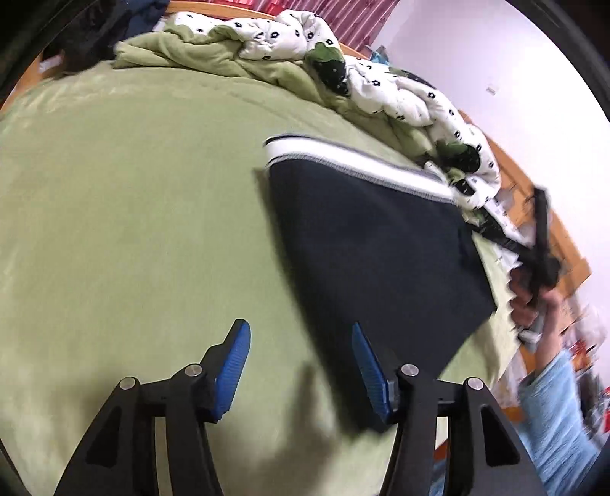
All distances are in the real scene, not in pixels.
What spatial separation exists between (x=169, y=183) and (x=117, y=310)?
13.3cm

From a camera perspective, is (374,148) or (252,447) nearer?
(252,447)

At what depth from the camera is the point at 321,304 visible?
0.176m

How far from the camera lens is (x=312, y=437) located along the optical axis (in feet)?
0.417

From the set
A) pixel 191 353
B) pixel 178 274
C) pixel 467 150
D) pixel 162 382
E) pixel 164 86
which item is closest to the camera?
pixel 162 382

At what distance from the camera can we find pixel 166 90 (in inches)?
12.45

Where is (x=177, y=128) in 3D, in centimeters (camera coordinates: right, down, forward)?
(-17.2, -19.0, 25.4)

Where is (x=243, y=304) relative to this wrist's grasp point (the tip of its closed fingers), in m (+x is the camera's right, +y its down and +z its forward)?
(-0.041, -0.007, 0.033)

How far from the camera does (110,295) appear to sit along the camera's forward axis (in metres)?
0.119

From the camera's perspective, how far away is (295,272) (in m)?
0.195

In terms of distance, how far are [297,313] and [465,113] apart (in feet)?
5.666

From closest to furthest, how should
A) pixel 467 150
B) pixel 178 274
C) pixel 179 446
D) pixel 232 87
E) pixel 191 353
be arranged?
1. pixel 179 446
2. pixel 191 353
3. pixel 178 274
4. pixel 232 87
5. pixel 467 150

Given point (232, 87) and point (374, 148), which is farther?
point (374, 148)

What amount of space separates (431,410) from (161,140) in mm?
340

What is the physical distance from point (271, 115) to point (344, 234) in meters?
0.348

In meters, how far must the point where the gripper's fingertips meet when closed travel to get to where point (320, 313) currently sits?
0.049

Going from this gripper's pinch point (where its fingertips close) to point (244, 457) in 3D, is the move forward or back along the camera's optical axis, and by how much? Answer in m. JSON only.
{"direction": "back", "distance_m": 0.027}

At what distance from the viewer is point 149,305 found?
13.1 centimetres

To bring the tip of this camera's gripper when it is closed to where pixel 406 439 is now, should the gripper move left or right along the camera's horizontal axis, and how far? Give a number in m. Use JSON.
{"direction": "right", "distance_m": 0.028}

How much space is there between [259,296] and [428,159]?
0.831m

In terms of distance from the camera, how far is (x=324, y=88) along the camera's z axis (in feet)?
1.894

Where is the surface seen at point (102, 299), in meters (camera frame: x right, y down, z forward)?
(-0.133, 0.023, 0.114)

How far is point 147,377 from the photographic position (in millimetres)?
106

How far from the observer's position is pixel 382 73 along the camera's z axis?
0.560 meters

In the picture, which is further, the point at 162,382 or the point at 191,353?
the point at 191,353

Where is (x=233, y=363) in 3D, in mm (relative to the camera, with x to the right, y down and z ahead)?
(-28, 40, 88)

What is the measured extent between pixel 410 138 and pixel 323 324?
0.746m
